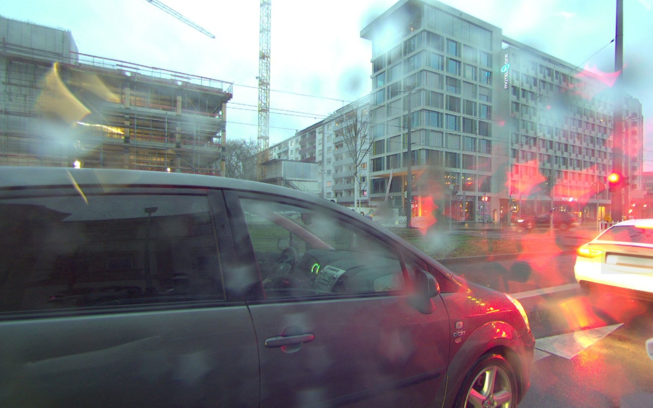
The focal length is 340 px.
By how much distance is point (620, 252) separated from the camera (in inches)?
203

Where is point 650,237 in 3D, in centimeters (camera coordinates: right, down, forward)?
(471, 47, 495)

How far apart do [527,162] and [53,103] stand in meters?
73.5

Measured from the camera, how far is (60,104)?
3631 centimetres

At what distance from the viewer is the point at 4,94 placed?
3421cm

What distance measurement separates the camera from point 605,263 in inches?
208

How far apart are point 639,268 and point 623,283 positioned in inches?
11.6

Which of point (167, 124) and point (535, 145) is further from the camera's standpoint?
point (535, 145)

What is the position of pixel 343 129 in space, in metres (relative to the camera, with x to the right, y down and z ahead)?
(0.56, -2.40, 11.57)

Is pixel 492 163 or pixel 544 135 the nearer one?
pixel 492 163

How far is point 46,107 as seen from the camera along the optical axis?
3580 centimetres

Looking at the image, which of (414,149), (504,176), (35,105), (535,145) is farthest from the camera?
(535,145)

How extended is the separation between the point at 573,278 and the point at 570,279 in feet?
0.16

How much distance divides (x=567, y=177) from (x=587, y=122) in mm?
15124

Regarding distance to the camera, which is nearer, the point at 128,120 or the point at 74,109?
the point at 74,109

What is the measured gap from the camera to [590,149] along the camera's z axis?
7846 centimetres

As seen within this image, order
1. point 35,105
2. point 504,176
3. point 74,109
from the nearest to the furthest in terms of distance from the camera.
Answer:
point 35,105 → point 74,109 → point 504,176

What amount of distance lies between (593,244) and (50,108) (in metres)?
46.1

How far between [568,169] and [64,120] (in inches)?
3436

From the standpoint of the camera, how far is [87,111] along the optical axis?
39.2m

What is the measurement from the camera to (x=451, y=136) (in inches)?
2318

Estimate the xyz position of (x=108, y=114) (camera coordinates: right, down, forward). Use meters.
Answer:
(-26.01, -10.23, 41.30)

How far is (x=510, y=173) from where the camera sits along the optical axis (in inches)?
2493
